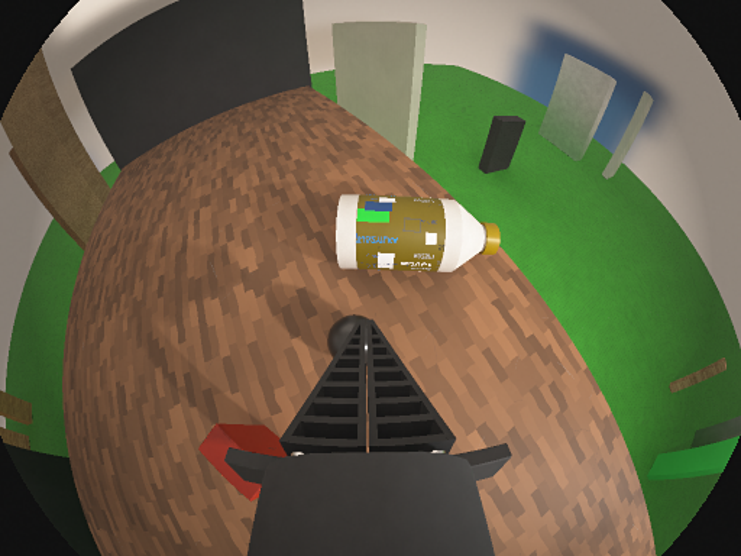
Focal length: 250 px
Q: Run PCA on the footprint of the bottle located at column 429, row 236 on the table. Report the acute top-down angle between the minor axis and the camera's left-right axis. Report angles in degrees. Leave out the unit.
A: 87
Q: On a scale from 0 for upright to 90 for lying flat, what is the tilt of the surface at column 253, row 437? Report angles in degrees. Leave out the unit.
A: 0
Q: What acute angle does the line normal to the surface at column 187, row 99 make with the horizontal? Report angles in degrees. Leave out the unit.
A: 0
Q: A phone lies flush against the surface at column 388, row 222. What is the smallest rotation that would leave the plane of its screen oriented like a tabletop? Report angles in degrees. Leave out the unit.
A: 28
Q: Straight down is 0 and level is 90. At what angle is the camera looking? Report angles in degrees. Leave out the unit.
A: 32
